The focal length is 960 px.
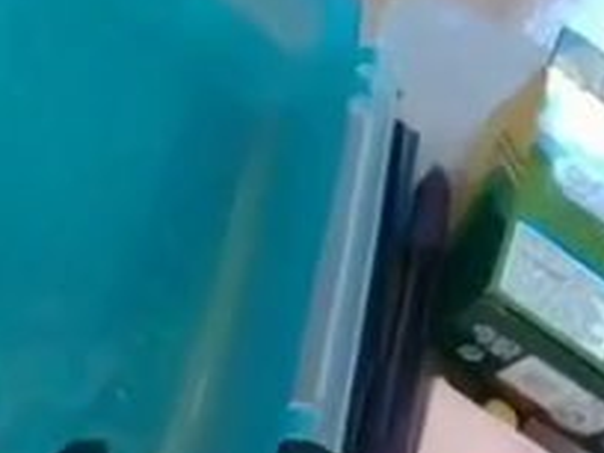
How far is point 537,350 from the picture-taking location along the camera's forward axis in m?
0.252

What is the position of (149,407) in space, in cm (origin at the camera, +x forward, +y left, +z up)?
(21.7, 3.5, -4.2)

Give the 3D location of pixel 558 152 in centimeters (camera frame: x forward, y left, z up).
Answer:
(28.9, -6.8, 1.9)

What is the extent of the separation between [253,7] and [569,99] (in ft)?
0.321

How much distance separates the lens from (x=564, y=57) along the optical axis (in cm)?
31.8

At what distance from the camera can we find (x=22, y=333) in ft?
0.675

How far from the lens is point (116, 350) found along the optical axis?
219 mm

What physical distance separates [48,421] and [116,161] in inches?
3.03

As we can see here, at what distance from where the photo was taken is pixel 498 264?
252 millimetres

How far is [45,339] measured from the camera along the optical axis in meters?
0.209

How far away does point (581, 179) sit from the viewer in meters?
0.288

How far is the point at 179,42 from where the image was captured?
0.287m

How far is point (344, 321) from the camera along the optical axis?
0.230m

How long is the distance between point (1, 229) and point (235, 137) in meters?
0.087

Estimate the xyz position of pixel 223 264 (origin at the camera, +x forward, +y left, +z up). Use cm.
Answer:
(25.3, 2.1, -1.0)
